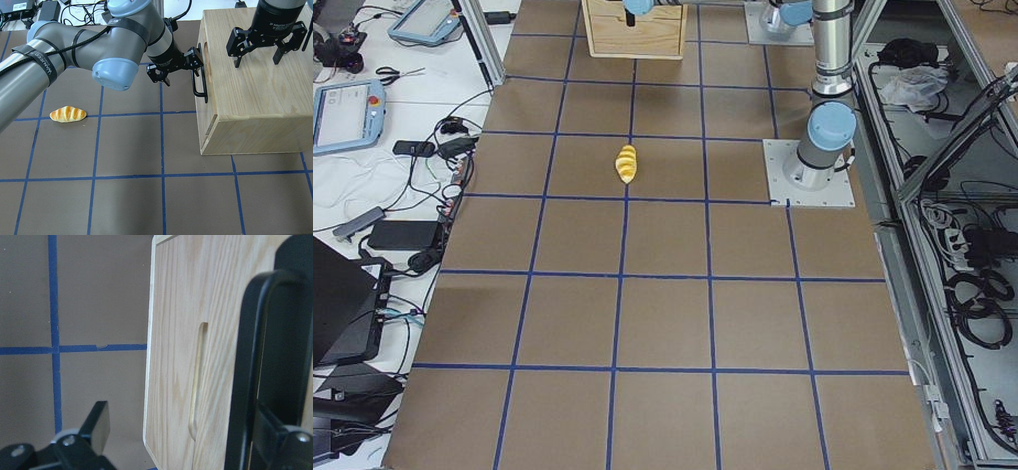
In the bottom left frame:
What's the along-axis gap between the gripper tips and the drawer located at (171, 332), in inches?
approximately 5.2 in
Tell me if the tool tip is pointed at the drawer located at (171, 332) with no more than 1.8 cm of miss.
no
